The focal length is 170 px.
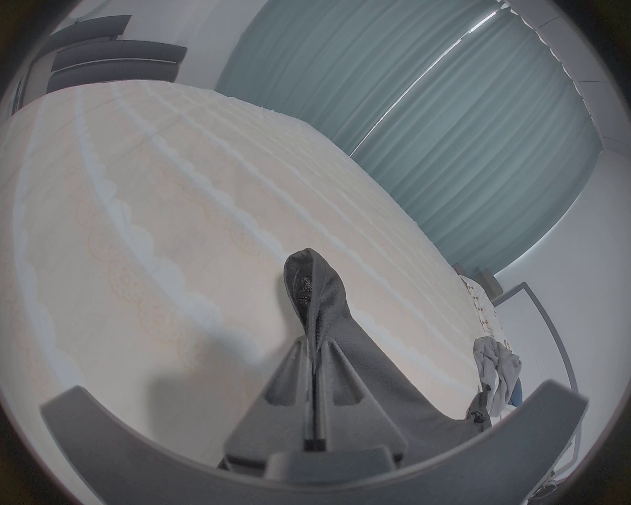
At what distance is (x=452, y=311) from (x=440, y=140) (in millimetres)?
1171

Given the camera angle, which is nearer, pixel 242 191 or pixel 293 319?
pixel 293 319

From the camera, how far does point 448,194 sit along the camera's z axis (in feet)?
3.374

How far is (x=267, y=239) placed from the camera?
138 mm

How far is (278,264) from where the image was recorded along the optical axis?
0.130 meters

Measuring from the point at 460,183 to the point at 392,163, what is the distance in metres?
0.532

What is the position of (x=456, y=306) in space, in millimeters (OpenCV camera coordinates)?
(457, 175, 437)

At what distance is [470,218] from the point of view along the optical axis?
103.7cm

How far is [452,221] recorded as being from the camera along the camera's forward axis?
3.642 feet

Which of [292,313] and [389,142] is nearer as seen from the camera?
[292,313]

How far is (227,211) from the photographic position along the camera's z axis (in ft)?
0.423

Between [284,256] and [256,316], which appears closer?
[256,316]

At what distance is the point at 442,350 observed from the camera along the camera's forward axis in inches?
8.23

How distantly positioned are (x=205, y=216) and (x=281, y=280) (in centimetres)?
7.5

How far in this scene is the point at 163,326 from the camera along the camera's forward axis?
0.203 feet

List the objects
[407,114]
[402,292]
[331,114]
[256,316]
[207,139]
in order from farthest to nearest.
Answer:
[331,114], [407,114], [402,292], [207,139], [256,316]

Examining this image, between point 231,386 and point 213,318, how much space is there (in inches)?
1.44

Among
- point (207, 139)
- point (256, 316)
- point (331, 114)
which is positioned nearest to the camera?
point (256, 316)

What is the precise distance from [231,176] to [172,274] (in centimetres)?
12.2

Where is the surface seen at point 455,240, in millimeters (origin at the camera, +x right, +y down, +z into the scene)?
(1166, -98, 1173)

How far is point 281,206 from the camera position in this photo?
0.178 metres

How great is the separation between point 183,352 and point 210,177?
0.483 ft

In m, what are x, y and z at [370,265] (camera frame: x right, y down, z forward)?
(0.073, 0.017, 0.218)
